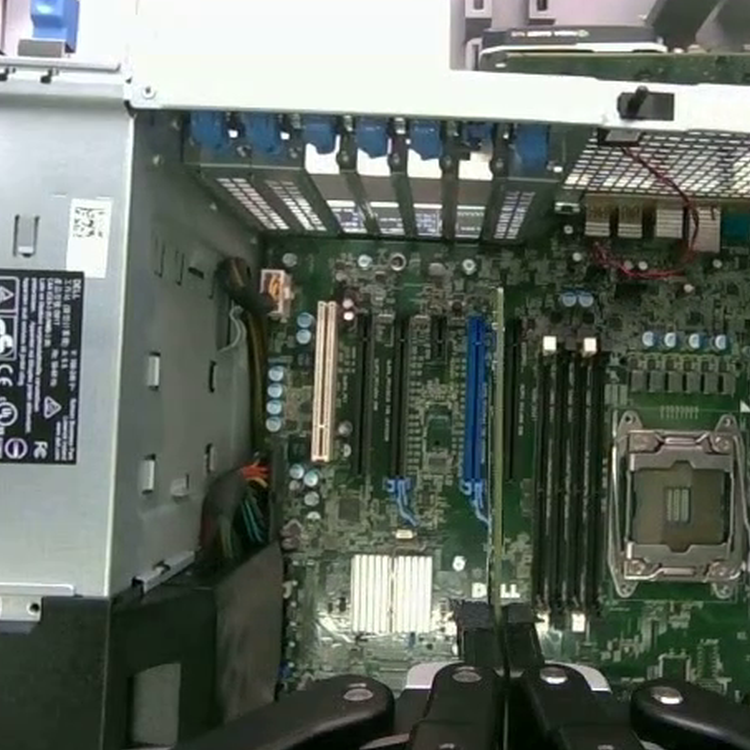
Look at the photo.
Input: Give me the width of the square silver processor located at (681, 522), please. [m]
Output: Around 0.075 meters, I'd say.
